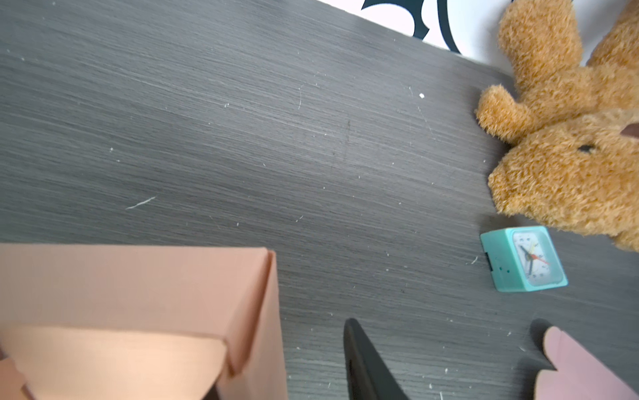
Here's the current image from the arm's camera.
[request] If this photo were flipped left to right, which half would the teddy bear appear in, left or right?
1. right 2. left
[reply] 2.
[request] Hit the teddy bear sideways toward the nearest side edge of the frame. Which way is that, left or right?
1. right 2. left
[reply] 1.
